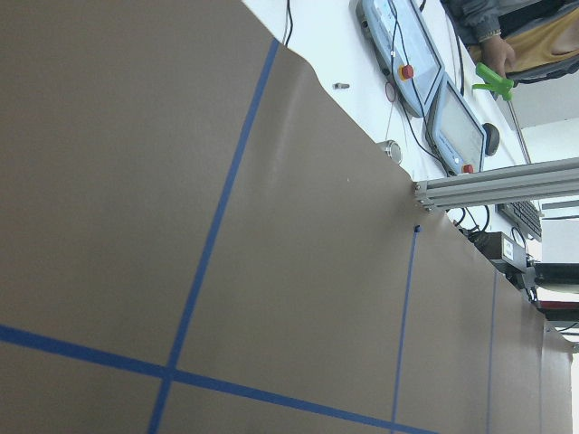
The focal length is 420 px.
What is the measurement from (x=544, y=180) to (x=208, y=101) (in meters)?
0.50

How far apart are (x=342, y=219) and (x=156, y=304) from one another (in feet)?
0.98

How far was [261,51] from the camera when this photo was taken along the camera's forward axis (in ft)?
1.66

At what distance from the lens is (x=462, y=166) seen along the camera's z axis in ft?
3.77

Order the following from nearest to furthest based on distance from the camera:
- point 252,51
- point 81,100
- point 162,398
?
point 81,100 < point 162,398 < point 252,51

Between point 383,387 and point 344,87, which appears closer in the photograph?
point 383,387

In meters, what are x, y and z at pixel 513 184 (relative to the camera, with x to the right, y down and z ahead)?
(0.345, -0.054, 0.649)

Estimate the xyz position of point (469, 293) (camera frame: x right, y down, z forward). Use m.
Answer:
(0.383, 0.158, 0.899)

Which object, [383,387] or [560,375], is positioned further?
[560,375]

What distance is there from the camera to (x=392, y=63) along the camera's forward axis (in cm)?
89.3

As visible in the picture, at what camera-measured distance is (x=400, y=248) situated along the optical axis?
70.7cm

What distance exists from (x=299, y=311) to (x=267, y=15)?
0.47m

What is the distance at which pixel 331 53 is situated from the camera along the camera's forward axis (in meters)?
0.79

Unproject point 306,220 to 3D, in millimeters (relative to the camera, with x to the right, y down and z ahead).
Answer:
(21, 1, 540)

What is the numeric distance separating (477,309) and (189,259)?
74.0 centimetres

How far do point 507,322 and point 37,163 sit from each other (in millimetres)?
1091

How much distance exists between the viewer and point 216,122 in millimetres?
448

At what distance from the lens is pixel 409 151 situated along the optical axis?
0.98 m

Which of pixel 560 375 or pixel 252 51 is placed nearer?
pixel 252 51

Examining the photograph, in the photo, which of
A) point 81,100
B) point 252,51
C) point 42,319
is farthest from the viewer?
point 252,51

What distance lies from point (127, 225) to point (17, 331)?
0.11m

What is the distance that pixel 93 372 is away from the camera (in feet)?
1.10

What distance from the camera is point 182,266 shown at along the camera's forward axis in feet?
1.32
